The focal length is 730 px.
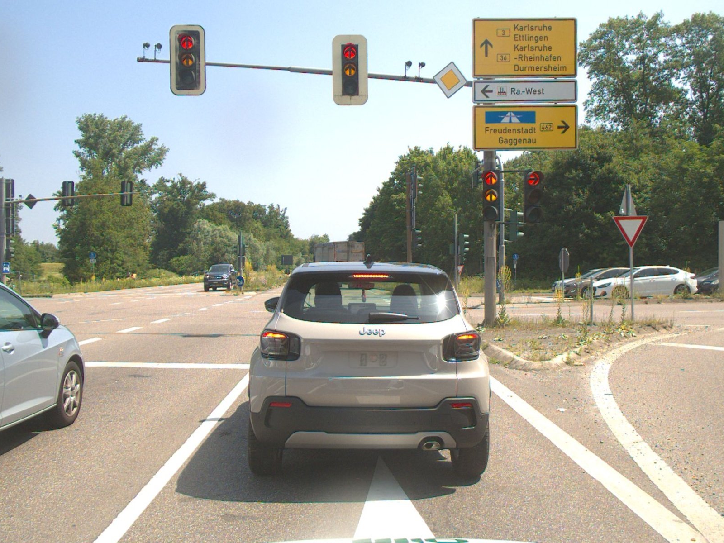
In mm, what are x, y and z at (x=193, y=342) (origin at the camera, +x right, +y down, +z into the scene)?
(-3367, 1362, 14702)

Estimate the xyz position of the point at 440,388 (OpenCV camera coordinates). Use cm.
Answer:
(53, 75, 489)

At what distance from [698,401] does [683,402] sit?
265 mm

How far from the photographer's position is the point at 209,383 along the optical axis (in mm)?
9459

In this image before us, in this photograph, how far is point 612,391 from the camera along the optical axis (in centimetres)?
914

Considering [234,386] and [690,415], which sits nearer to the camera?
[690,415]

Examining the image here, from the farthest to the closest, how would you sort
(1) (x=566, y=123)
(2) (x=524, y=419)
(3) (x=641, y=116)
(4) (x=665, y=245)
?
(3) (x=641, y=116)
(4) (x=665, y=245)
(1) (x=566, y=123)
(2) (x=524, y=419)

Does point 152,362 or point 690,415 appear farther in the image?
point 152,362

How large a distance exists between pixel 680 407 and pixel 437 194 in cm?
6386

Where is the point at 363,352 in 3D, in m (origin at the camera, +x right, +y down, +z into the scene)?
(0.01, 0.52, 4.96)

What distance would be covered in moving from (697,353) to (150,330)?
1180 centimetres

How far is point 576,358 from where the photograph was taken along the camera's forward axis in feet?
39.0

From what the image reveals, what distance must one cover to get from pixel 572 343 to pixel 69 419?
29.2 ft

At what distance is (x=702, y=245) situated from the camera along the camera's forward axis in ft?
174

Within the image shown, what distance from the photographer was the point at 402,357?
4.94 meters

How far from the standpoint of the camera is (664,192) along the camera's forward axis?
5542 cm

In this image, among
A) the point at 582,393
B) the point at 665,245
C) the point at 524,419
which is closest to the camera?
the point at 524,419

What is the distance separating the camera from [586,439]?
6.67 metres

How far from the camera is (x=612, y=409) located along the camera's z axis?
801 centimetres

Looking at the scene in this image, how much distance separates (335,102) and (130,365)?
308 inches

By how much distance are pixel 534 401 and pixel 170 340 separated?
8.85 m

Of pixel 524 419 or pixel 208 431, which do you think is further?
pixel 524 419

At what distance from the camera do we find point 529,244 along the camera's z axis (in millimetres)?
59422
